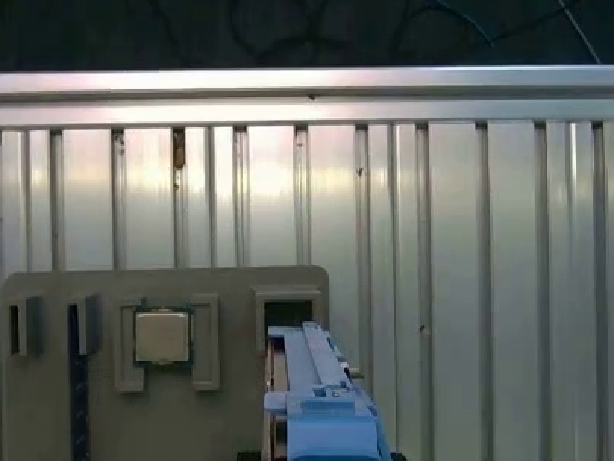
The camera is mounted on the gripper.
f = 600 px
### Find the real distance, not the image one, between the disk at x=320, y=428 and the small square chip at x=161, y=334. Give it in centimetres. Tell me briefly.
From the disk at x=320, y=428 to the small square chip at x=161, y=334 it is 26.5 centimetres.

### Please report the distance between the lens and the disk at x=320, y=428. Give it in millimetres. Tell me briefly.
The camera sees the disk at x=320, y=428 at a depth of 118 millimetres.

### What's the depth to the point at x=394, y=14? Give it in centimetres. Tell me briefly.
Relative to the camera, the point at x=394, y=14 sits at a depth of 127.0 centimetres.

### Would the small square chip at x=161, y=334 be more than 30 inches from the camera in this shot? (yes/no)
No

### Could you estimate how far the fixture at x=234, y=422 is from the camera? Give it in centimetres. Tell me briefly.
The fixture at x=234, y=422 sits 37.9 centimetres from the camera.

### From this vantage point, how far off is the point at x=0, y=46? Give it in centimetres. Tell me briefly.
Looking through the camera, the point at x=0, y=46 is about 120.8 centimetres away.

